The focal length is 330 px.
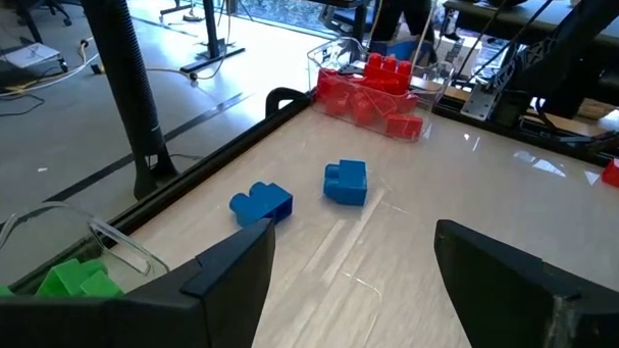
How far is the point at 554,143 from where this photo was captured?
0.60 metres

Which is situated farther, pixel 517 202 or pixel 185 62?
pixel 185 62

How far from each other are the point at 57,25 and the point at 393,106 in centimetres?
422.1

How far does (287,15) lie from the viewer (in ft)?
11.58

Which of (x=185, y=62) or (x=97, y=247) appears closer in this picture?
(x=97, y=247)

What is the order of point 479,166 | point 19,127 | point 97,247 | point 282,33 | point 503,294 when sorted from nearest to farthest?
1. point 503,294
2. point 97,247
3. point 479,166
4. point 19,127
5. point 282,33

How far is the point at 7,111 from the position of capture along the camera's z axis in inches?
86.88

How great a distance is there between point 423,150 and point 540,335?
55.1cm

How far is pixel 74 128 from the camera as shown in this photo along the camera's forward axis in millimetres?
2106

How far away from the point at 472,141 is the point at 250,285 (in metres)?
0.63

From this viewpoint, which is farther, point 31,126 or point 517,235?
point 31,126

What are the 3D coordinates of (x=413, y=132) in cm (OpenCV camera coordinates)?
(18.9, -7.6, 59.6)

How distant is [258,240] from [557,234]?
50.5cm

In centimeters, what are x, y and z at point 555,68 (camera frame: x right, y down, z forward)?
(40.6, -17.4, 53.2)

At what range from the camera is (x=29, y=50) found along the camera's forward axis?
8.618 feet

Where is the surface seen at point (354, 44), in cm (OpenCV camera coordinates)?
(10.4, -29.8, 75.9)

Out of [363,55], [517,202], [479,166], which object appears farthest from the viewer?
[363,55]

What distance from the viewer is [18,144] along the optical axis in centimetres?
194.4

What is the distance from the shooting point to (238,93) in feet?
8.51

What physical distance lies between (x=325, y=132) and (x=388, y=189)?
17.6 centimetres

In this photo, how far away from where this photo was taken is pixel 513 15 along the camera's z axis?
82.9 cm

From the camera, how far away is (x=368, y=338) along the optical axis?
12.66 inches

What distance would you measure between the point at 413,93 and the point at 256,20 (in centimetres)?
361.5
